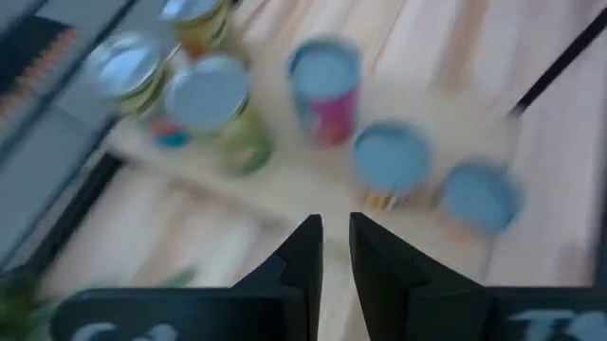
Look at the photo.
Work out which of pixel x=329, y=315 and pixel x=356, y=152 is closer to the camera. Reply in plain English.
Checking pixel x=329, y=315 against pixel x=356, y=152, the one with less depth is pixel x=356, y=152.
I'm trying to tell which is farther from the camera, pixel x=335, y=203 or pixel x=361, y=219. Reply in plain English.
Between pixel x=335, y=203 and pixel x=361, y=219, the more distant from the lens is pixel x=335, y=203.
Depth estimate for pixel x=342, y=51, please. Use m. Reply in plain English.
The depth of pixel x=342, y=51 is 0.261 m.
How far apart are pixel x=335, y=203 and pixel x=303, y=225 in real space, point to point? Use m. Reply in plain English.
The Euclidean distance from pixel x=335, y=203 to pixel x=303, y=225 measures 0.203 m.
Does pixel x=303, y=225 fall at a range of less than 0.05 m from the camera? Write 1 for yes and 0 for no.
0
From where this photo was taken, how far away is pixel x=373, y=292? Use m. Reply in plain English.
Pixel x=373, y=292 is at a depth of 0.079 m.
